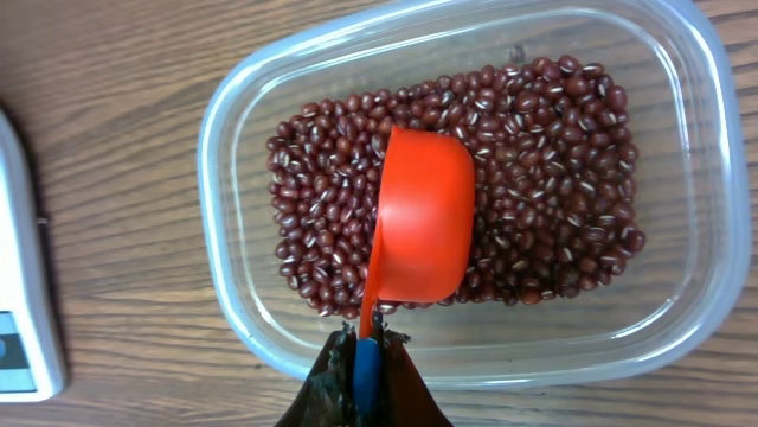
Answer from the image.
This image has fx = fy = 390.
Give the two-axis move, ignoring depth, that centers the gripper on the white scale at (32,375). Left by 8.5 inches, down by 4.8 inches.
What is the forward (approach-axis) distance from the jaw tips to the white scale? Around 4.0 inches.
